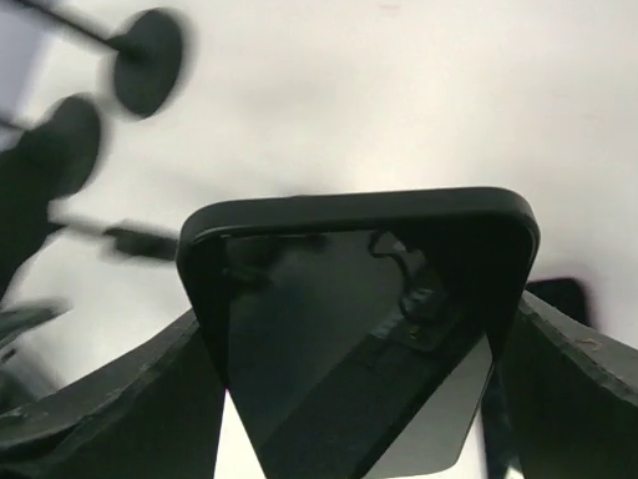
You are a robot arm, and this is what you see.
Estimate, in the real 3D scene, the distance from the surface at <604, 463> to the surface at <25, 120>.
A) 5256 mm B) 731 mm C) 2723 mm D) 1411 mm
B
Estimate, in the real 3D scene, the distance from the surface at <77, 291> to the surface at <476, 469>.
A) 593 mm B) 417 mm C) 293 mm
B
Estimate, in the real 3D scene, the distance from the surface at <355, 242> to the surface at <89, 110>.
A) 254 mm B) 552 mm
B
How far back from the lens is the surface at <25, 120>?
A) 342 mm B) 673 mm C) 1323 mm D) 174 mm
B
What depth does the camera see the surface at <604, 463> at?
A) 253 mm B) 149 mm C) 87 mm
C
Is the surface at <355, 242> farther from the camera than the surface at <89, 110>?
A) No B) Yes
A
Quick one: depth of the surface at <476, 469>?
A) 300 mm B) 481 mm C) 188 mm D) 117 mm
A
